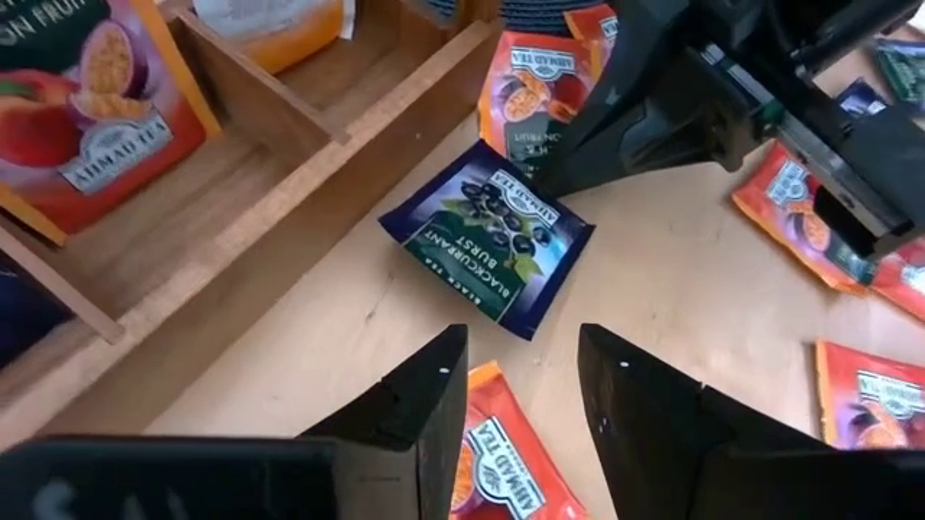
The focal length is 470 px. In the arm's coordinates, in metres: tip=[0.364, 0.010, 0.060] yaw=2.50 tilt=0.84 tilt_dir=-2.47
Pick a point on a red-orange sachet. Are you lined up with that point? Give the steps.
Red-orange sachet: at (484, 462)
Where the gripper would land if lowered vertically: (450, 392)
Offset right in the picture ≈ 0.012 m
Offset up in the picture ≈ -0.022 m
Picture right, in the arm's axes = (cos(yaw), sin(yaw)) = (cos(2.50), sin(2.50)) = (-0.801, 0.598)
Picture up, in the arm's axes = (-sin(yaw), cos(yaw)) = (-0.598, -0.801)
Move = offset right × picture right + offset up × picture up = 0.012 × (-0.801, 0.598) + (-0.022) × (-0.598, -0.801) = (0.004, 0.025) m
New position = tip + move = (0.364, 0.010) + (0.004, 0.025) = (0.368, 0.035) m
Distance to move = √(0.004² + 0.025²) = 0.025 m
Lined up (within 0.02 m)? 0.025 ≥ 0.02, so no
